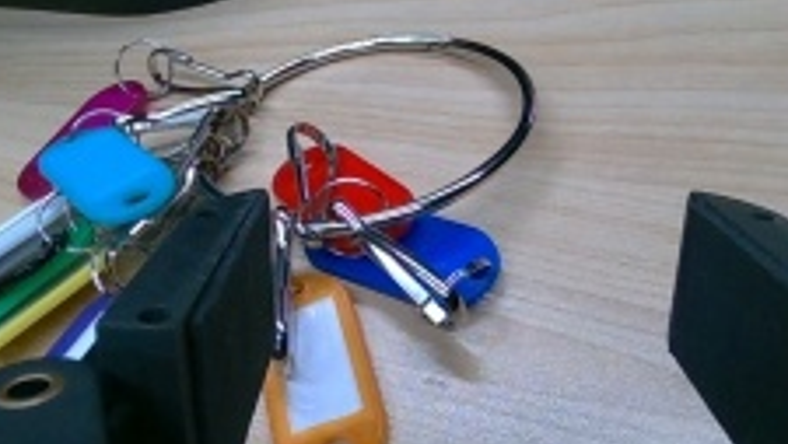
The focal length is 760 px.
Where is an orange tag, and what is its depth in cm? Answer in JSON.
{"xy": [323, 400], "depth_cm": 14.5}
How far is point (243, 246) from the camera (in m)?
0.09
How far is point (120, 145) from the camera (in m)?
0.19
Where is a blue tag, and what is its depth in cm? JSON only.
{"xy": [117, 183], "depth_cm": 17.4}
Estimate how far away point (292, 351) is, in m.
0.15
